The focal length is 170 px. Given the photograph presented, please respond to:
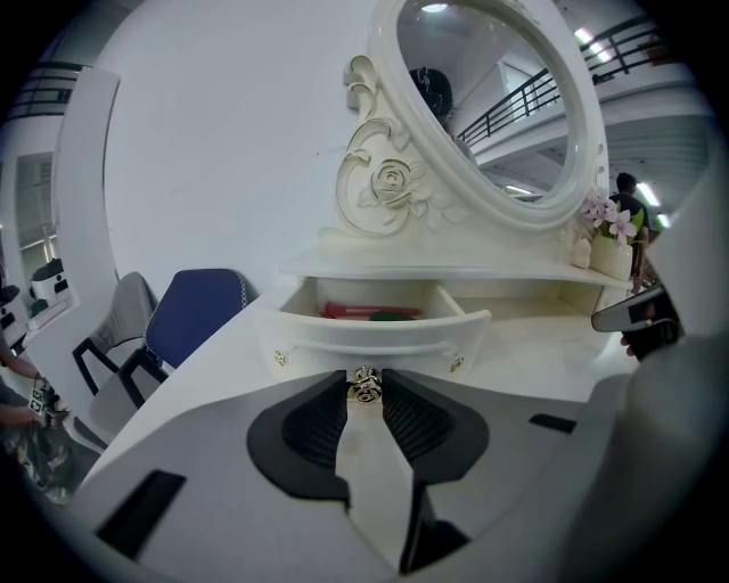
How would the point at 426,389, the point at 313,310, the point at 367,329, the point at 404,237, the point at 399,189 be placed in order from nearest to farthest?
the point at 426,389
the point at 367,329
the point at 313,310
the point at 399,189
the point at 404,237

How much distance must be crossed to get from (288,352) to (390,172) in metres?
0.245

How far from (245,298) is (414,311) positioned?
12.53 inches

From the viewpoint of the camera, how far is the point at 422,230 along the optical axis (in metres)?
0.256

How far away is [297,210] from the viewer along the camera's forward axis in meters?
0.284

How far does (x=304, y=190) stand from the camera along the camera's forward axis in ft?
0.887

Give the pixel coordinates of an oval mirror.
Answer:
(489,103)

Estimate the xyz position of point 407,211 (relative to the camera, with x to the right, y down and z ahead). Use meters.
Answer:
(0.069, -0.118, 0.243)

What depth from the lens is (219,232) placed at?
1.009 feet

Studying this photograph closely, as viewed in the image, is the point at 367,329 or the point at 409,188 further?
the point at 409,188

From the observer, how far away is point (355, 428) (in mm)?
118

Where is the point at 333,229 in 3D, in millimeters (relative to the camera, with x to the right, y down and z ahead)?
(-45, -94, 259)

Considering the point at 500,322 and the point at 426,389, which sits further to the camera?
the point at 500,322

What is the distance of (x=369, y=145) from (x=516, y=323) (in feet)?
1.146

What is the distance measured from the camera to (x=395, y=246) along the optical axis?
26.6 centimetres

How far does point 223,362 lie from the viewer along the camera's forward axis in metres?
0.150

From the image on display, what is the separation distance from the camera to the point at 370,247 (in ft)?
0.855

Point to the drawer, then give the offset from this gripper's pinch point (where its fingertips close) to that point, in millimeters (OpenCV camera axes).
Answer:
[370,331], offset (-3, -28, -11)

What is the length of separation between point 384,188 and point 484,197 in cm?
15.8
